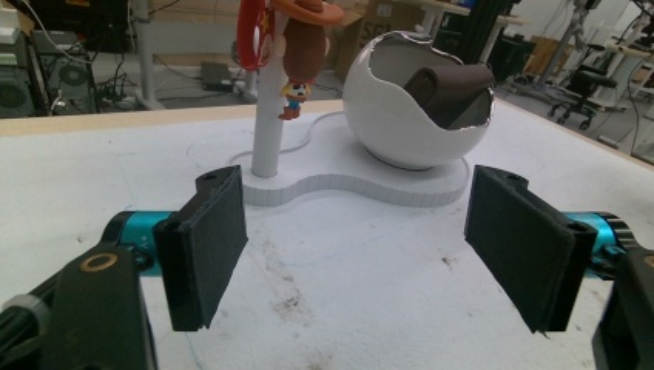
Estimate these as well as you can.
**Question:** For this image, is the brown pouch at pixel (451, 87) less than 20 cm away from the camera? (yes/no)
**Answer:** No.

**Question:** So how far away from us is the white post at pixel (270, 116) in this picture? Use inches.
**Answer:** 9.2 in.

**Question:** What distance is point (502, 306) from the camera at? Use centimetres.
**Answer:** 21.6 cm.

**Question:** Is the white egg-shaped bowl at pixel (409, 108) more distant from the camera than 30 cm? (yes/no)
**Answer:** No.

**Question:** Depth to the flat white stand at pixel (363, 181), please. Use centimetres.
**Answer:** 28.6 cm.

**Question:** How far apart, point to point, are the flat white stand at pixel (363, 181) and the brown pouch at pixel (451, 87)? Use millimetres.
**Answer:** 111 mm.

